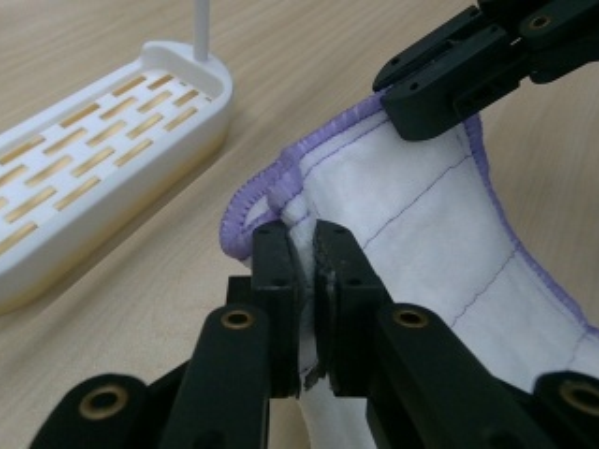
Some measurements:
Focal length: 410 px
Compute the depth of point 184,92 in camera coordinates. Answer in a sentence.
Relative to the camera, point 184,92 sits at a depth of 20.9 centimeters.
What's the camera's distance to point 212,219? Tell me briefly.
The camera's distance to point 212,219 comes out to 18.2 centimeters.
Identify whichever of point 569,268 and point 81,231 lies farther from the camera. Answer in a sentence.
Between point 569,268 and point 81,231, the one lying at greater depth is point 569,268.
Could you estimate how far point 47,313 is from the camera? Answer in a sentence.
As far as I can tell, point 47,313 is 14.3 centimeters from the camera.
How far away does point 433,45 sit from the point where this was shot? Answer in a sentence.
The estimated depth of point 433,45 from the camera is 14.2 centimeters.
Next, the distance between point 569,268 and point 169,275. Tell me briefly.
The distance of point 569,268 from point 169,275 is about 19.3 centimeters.
